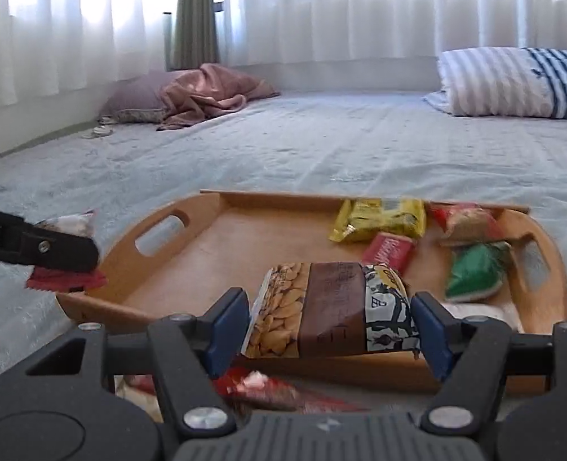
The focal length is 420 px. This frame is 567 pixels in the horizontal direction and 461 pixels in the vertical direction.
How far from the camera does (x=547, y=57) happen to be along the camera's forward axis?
1.110 metres

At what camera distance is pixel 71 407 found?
0.059 meters

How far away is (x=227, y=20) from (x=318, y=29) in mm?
426

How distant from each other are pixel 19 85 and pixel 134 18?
580 mm

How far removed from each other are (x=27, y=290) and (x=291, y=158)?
0.494 meters

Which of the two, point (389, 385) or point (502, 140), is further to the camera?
point (502, 140)

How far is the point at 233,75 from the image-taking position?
1553 mm

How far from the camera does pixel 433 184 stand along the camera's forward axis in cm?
52.2

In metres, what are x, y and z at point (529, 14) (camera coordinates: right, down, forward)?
(0.935, -0.829, 1.260)

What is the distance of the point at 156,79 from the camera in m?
1.360

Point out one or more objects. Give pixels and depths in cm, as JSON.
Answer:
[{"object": "striped pillow", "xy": [554, 81], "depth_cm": 100.8}, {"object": "yellow packet", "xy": [380, 221], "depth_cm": 38.6}, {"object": "wider almond bar", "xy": [331, 310], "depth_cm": 14.0}, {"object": "green packet", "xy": [476, 268], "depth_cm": 28.2}]

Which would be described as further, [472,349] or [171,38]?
[171,38]

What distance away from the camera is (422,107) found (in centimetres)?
124.2

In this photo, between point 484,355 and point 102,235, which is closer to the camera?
point 484,355

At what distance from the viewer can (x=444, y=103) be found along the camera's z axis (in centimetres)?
111.5

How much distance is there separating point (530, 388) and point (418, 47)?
1.614 m

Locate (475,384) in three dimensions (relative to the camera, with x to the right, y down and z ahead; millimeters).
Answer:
(33, 28, 65)

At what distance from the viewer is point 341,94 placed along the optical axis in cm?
156.2
